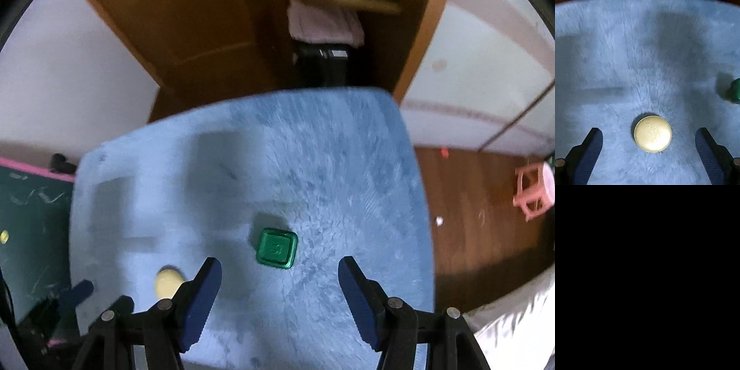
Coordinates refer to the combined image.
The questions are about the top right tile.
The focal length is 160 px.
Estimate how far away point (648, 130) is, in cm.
21.8
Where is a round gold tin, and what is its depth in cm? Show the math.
Location: (653, 133)
Opposite edges: (639, 120), (666, 147)
Apparent size = √((666 − 639)² + (147 − 120)²) = 38 px
True size ≈ 5.4 cm
Distance from the camera = focal length × true size ÷ apparent size = 160 × 5.4 ÷ 38 = 22.7 cm
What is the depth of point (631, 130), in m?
0.230
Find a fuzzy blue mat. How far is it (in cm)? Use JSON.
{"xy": [595, 61], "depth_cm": 25.2}
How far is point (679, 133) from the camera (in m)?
0.233
